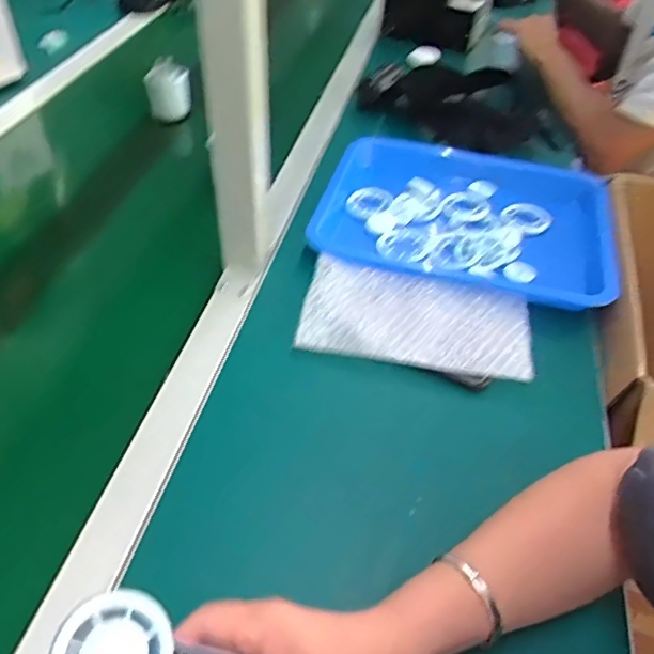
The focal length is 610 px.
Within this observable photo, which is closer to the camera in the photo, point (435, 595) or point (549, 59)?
point (435, 595)

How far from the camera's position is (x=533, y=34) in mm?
941

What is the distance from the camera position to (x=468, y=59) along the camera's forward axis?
1123 mm

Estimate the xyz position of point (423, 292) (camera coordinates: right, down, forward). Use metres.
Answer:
(0.098, -0.035, 0.617)

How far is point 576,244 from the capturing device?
0.650 metres

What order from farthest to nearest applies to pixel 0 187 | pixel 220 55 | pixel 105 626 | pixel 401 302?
pixel 0 187 → pixel 401 302 → pixel 220 55 → pixel 105 626

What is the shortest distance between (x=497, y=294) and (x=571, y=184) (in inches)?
10.43

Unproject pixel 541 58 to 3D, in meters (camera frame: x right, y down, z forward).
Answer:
(0.337, -0.422, 0.956)

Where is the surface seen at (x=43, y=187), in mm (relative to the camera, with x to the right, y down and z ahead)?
(-492, -242, 1055)

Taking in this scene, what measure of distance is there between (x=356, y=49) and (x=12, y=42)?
593 millimetres

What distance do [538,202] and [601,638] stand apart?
1.709 ft

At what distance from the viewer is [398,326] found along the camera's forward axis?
59.1 cm

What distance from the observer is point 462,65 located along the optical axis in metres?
1.146

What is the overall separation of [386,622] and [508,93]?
77.4 cm

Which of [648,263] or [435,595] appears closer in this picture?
[435,595]

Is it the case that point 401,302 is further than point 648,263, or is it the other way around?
point 648,263

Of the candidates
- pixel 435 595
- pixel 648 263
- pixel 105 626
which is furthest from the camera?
pixel 648 263

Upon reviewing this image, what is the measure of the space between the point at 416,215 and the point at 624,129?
389 millimetres

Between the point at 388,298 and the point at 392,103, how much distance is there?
439 millimetres

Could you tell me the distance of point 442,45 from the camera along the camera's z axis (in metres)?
1.116

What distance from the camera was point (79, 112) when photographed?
180.4cm

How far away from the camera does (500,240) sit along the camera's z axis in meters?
0.692

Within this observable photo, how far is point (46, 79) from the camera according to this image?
984 mm
